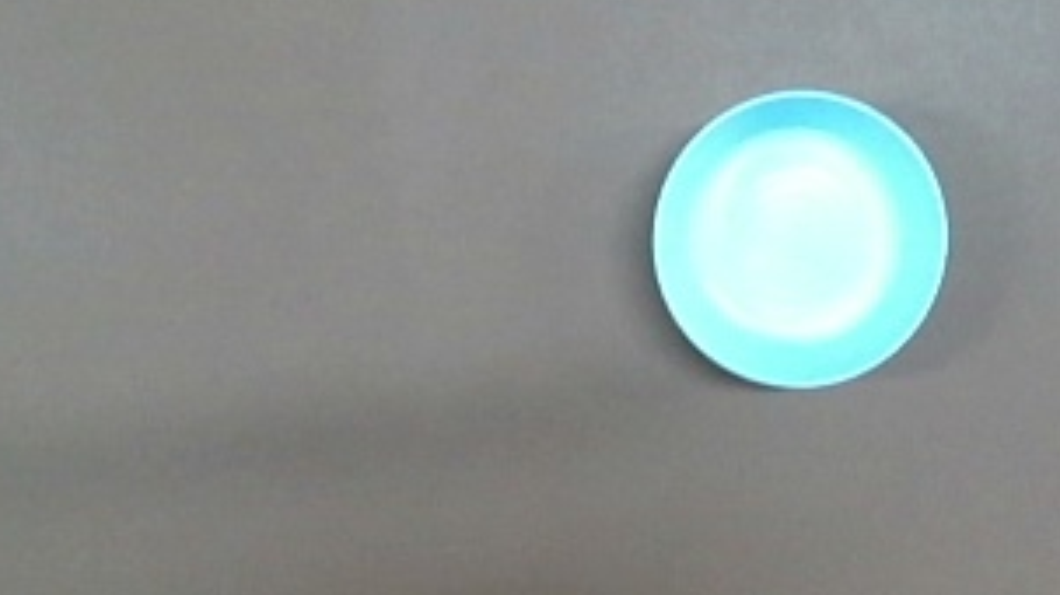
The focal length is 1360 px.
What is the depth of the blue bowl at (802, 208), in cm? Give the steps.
Real size ≈ 12.4 cm
Edge pixels: (801, 92), (801, 386)
Apparent size = 386 - 92 = 294 px
Depth = focal length * real size / apparent size = 1360 * 12.4 / 294 = 57.4 cm
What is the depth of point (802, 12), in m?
0.580
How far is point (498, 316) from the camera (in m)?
0.608
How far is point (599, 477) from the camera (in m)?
0.622
